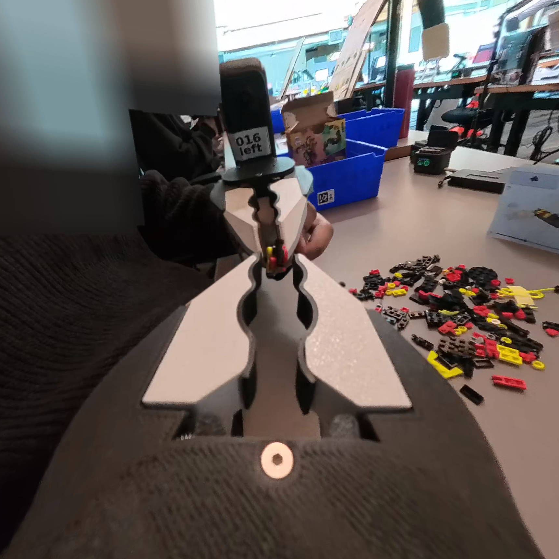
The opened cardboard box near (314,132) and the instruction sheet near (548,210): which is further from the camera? the opened cardboard box
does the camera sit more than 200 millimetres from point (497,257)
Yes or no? yes
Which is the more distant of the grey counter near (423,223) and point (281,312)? the grey counter near (423,223)
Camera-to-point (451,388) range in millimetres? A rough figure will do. 68 millimetres
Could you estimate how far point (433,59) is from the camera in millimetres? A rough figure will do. 2248 millimetres
